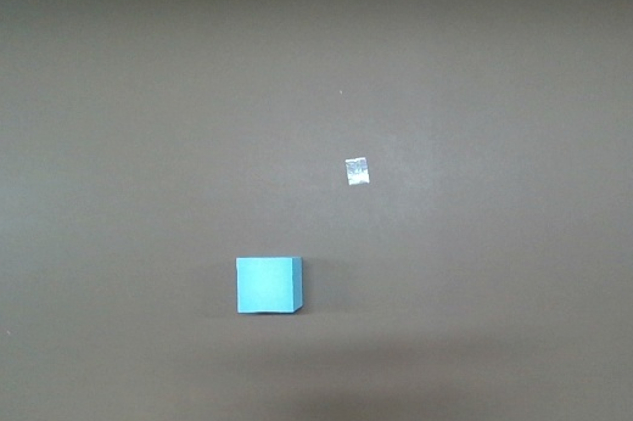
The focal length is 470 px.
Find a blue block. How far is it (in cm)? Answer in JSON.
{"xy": [269, 279], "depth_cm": 49.9}
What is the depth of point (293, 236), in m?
0.551
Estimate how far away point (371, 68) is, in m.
0.531
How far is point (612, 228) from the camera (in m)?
0.533
